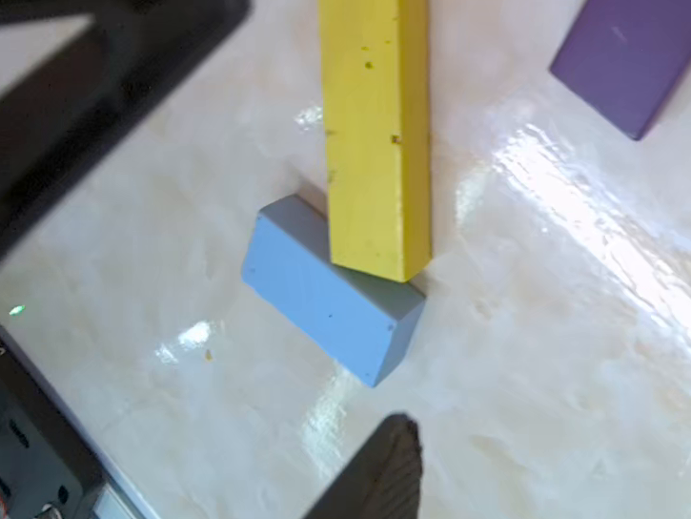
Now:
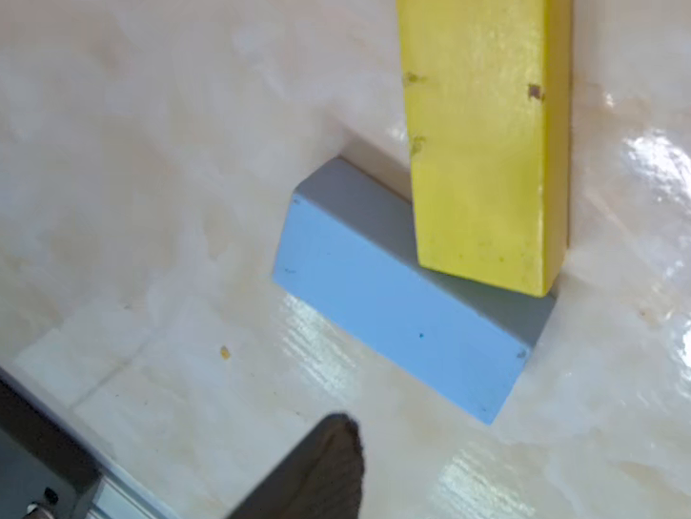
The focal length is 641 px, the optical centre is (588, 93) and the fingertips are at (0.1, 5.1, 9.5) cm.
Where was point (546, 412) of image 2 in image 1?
[422, 392]
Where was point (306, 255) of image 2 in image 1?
[263, 258]
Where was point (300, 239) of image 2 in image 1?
[260, 247]
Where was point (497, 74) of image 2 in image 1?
[375, 129]
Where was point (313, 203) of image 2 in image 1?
[270, 220]
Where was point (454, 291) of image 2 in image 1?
[351, 282]
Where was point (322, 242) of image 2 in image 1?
[274, 248]
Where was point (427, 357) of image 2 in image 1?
[335, 337]
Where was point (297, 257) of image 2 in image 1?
[257, 260]
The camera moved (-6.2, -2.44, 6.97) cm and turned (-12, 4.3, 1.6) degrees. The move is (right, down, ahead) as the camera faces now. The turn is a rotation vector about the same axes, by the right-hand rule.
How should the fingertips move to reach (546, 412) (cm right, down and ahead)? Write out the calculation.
Match in image 1: (422, 392)
Lens distortion: small
Without the rotation = (422, 392) rotated by (12, -4.3, -1.6) degrees = (390, 250)
Parallax in y = 250 − 412 = -162 px
Pixels from centre = 250 − 93 = 157 px
Depth = (focal length × move down − pixels from centre × move ahead) / parallax = (641 × (-2.44) − 157 × 6.97) / (-162) = (-1564.04 − 1094.29) / (-162) = -2658.33 / (-162) = 16.4 cm
Right of the camera ≈ -1.1 cm
Down from the camera ≈ 7.6 cm
Offset = (right, down, depth) − fingertips = (-1.1, 7.6, 16.4) − (0.1, 5.1, 9.5) = (-1.2, 2.5, 6.9) cm
Between the fingers? no
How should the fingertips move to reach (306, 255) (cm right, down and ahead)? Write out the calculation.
Match in image 1: (263, 258)
Lens distortion: small
Without the rotation = (263, 258) rotated by (12, -4.3, -1.6) degrees = (215, 134)
Parallax in y = 134 − 255 = -121 px
Pixels from centre = 134 − 93 = 41 px
Depth = (focal length × move down − pixels from centre × move ahead) / parallax = (641 × (-2.44) − 41 × 6.97) / (-121) = (-1564.04 − 285.77) / (-121) = -1849.81 / (-121) = 15.3 cm
Right of the camera ≈ -6.8 cm
Down from the camera ≈ 3.6 cm
Offset = (right, down, depth) − fingertips = (-6.8, 3.6, 15.3) − (0.1, 5.1, 9.5) = (-6.9, -1.5, 5.8) cm
Between the fingers? no
